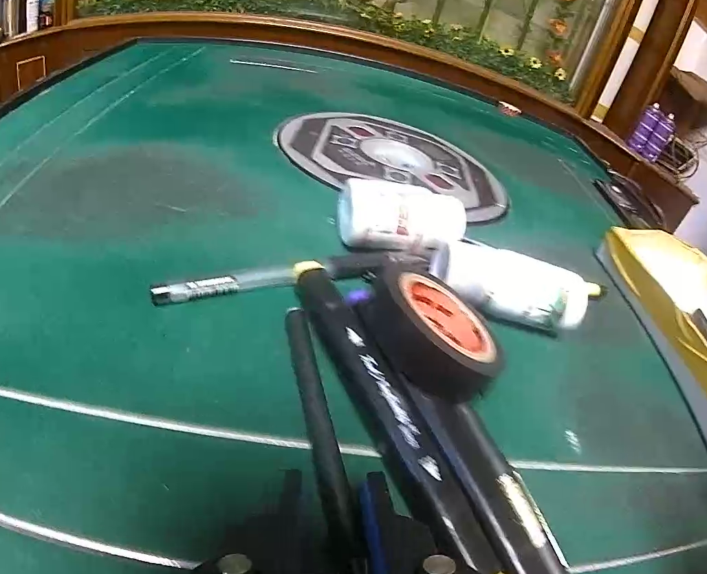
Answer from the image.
Q: the depth at the surface at column 446, row 18?
A: 118.1 cm.
Q: Quick one: depth of the surface at column 520, row 201?
A: 34.9 cm.
Q: What's the z-distance of the slim black rod at column 317, row 408 from the camera?
A: 13.8 cm.
Q: The surface at column 465, row 395 vs the silver-and-black marker at column 203, row 290, which is nearer the lens?
A: The surface at column 465, row 395.
Q: Between the surface at column 412, row 100 and the surface at column 667, row 413, which is nearer the lens?
A: The surface at column 667, row 413.
Q: Is the surface at column 472, row 342 at less than 20 cm from the camera? Answer yes or no.
A: Yes.
Q: Compute the depth of the surface at column 436, row 162 in camera coordinates.
A: 35.2 cm.
